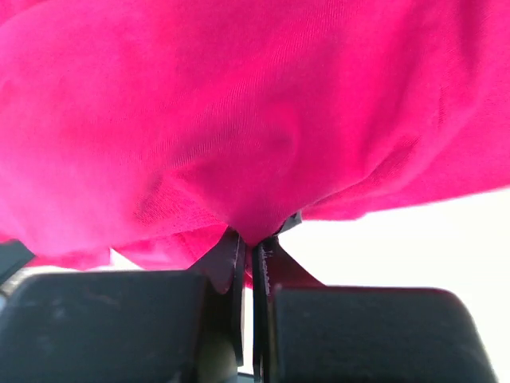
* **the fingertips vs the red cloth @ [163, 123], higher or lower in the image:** Lower
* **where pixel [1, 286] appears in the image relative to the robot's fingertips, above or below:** Below
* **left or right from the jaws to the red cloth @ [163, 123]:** Left
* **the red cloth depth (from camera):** 13.2 cm
